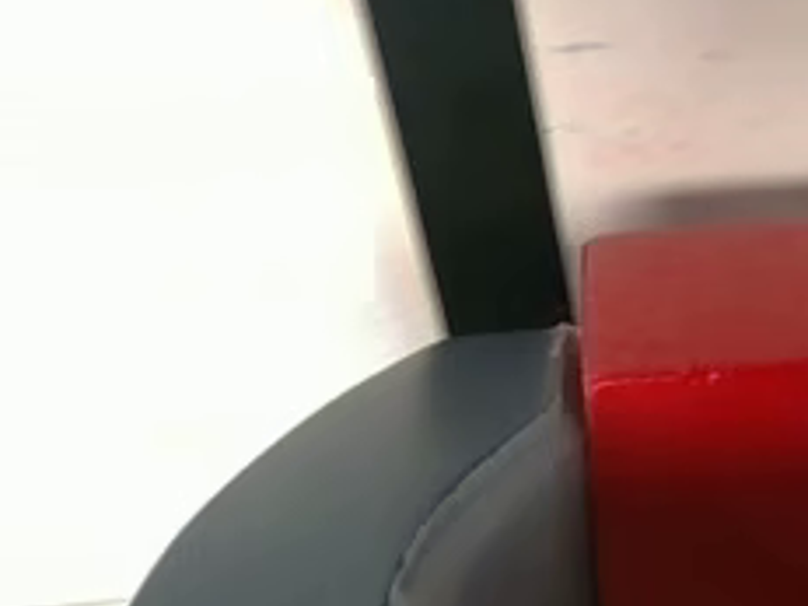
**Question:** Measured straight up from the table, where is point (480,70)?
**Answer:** 0.0 centimeters

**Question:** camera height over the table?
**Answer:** 15.6 centimeters

